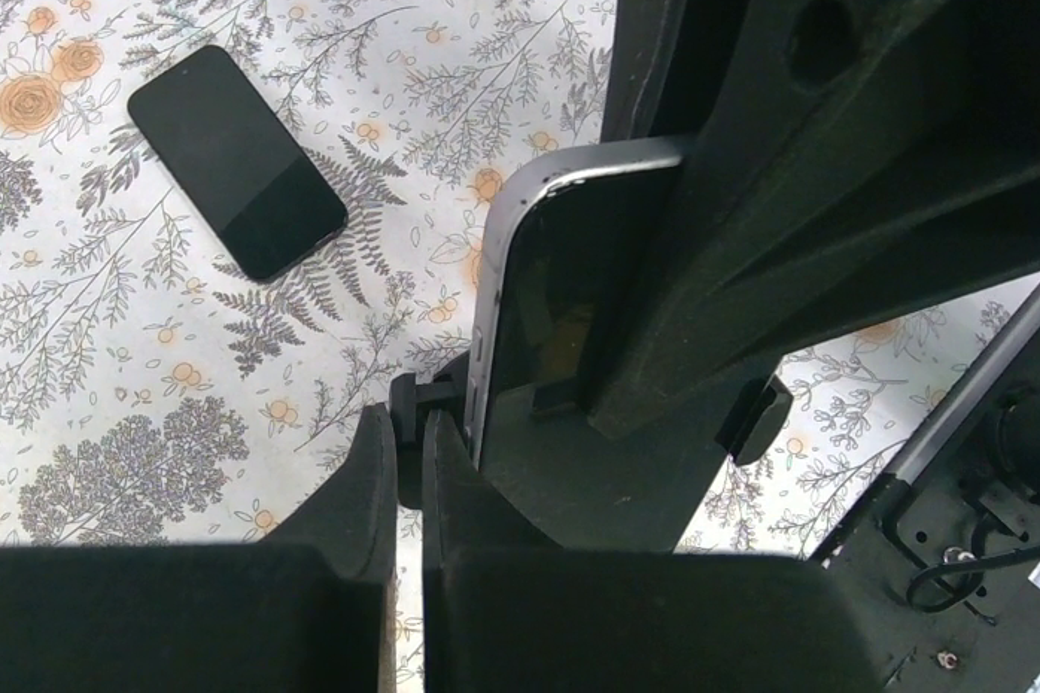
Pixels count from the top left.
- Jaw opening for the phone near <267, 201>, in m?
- about 0.071 m
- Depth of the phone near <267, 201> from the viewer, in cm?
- about 38.0 cm
